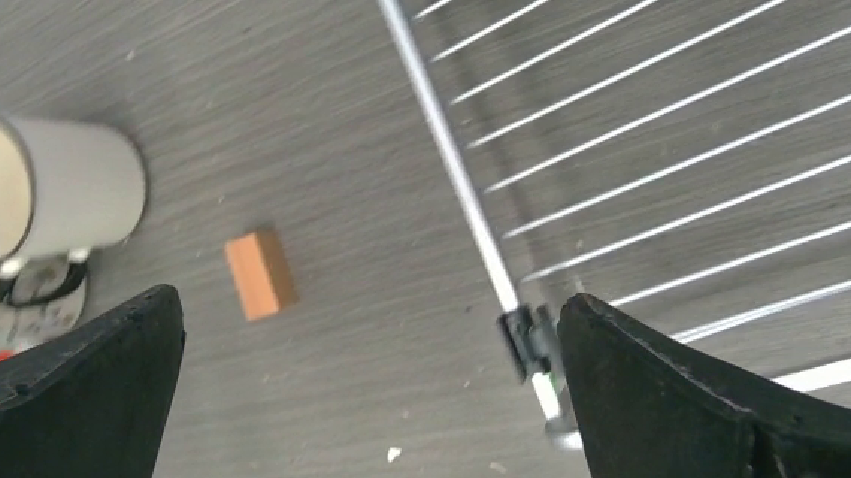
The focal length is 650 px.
In photo terms, if a rope tied to the rectangular wooden block at x=256, y=251 is pulled leftwards, does the rectangular wooden block at x=256, y=251 move away from the centre or toward the centre?
Answer: Away from the centre.
If you traced a finger across the picture starting from its left side, would it hit the white mug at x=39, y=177 after the rectangular wooden block at x=256, y=251?
Answer: No.
If only the left half of the picture were blacked out, would the white mug be mostly blacked out too?
Answer: Yes.
In top-left-origin pixel coordinates, would checking whether the y of the white mug exceeds the y of the rectangular wooden block at x=256, y=251 return true?
Answer: No.
